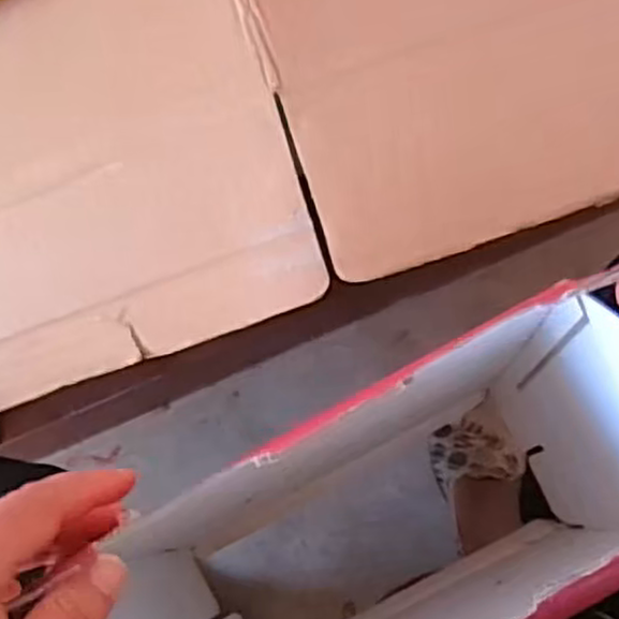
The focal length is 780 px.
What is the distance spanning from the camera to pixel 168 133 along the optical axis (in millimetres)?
455

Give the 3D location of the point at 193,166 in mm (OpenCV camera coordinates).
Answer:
(-66, -78, 455)

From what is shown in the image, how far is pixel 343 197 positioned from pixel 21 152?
184 millimetres

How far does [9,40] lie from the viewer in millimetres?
480

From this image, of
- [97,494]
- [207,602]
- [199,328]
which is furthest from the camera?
[207,602]

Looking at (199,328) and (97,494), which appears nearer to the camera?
(97,494)

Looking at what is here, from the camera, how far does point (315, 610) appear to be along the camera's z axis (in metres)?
0.804

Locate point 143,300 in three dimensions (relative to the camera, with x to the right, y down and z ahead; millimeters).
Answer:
(-98, -3, 461)

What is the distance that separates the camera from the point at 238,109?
1.492ft

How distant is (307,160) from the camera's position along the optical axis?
1.481ft

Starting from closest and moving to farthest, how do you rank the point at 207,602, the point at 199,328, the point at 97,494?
the point at 97,494 → the point at 199,328 → the point at 207,602

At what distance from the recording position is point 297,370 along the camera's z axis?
92.3 centimetres

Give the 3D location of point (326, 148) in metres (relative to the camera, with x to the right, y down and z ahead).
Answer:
(0.009, -0.087, 0.450)

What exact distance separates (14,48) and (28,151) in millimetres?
65

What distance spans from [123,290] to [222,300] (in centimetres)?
5.9

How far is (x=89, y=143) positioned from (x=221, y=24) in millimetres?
100

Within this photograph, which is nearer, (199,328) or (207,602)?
(199,328)

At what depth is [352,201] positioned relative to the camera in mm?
445

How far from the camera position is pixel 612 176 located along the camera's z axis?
0.441 metres

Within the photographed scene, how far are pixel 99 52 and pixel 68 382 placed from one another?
18.8 cm

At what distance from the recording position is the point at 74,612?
250mm

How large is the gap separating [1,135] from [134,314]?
0.124m
